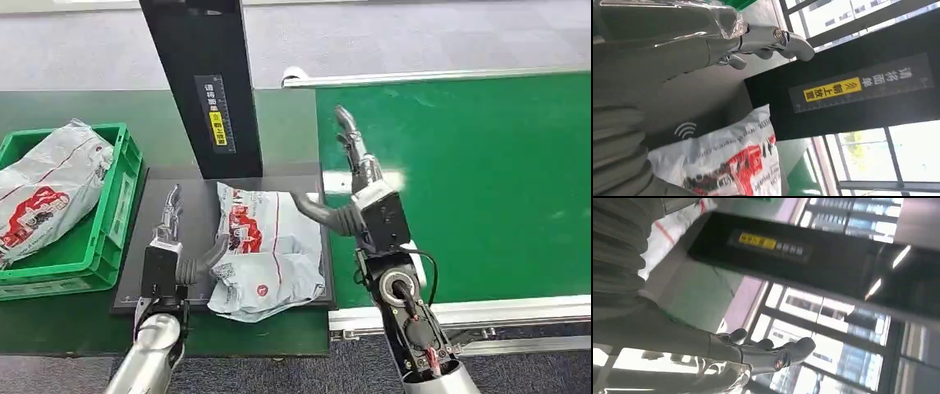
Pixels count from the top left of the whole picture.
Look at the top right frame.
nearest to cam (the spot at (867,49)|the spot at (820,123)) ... The spot at (867,49).
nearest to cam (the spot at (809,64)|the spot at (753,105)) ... The spot at (809,64).
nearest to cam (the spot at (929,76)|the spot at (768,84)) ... The spot at (929,76).
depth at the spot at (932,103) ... 247 mm.
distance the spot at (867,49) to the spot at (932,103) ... 116 mm.
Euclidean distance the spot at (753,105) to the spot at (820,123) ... 146 mm.
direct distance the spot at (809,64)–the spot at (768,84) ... 90 mm.
